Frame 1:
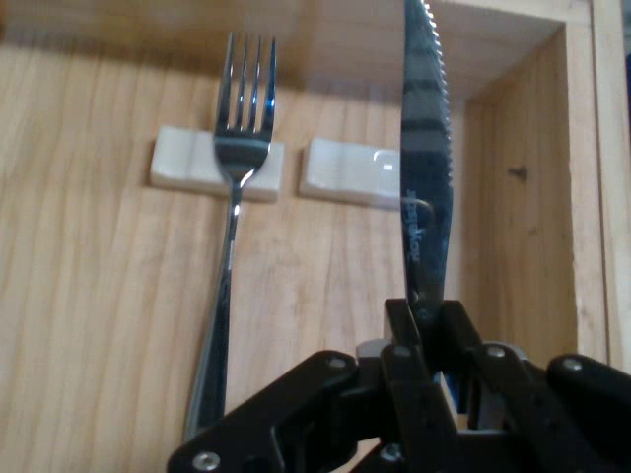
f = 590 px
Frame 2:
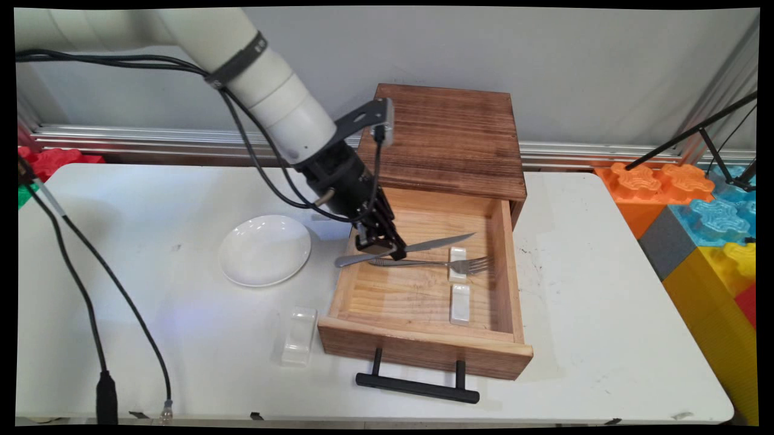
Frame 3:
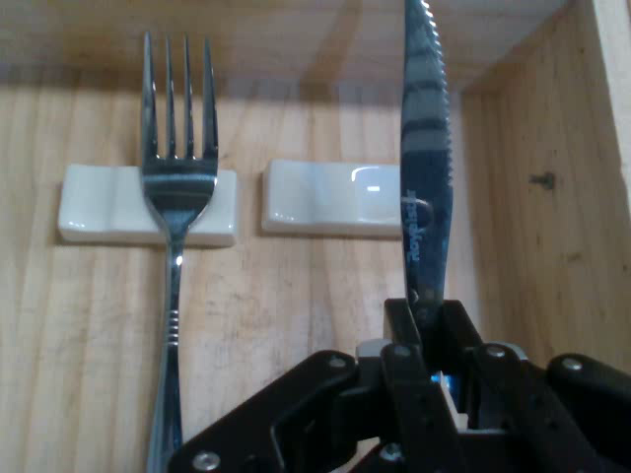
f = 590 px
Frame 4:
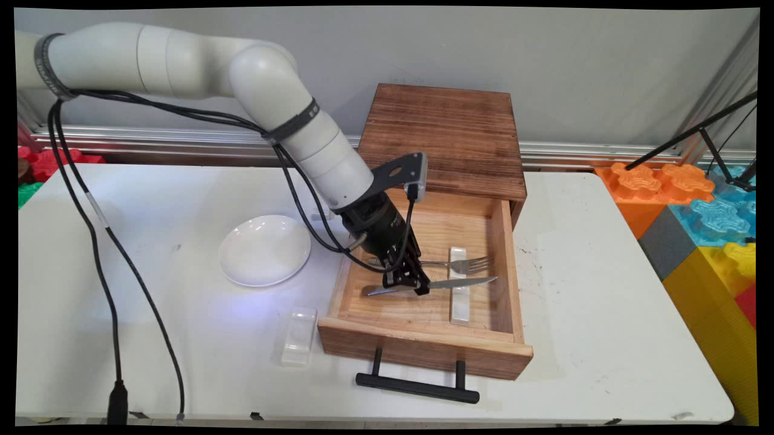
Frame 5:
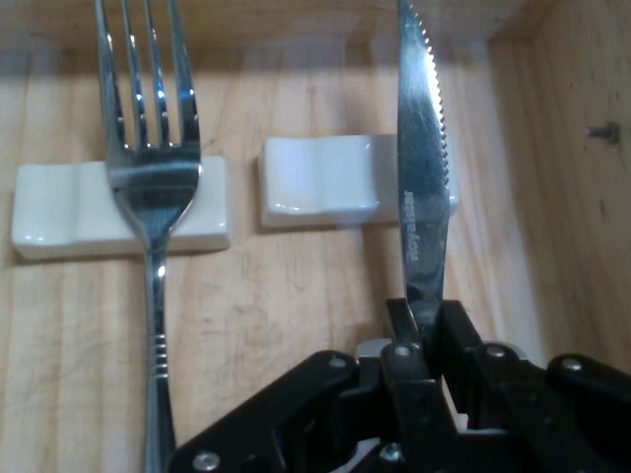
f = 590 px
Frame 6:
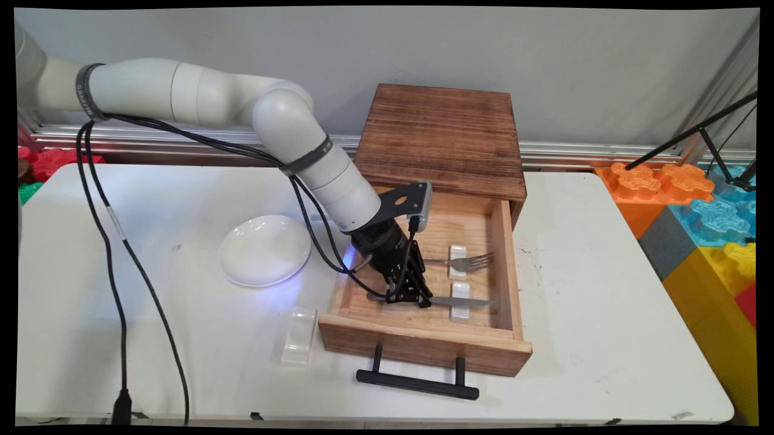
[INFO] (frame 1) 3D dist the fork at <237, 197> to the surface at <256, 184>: 0.014 m
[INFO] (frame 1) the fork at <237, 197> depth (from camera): 0.332 m
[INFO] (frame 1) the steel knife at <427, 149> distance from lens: 0.179 m
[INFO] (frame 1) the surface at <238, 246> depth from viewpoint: 0.343 m
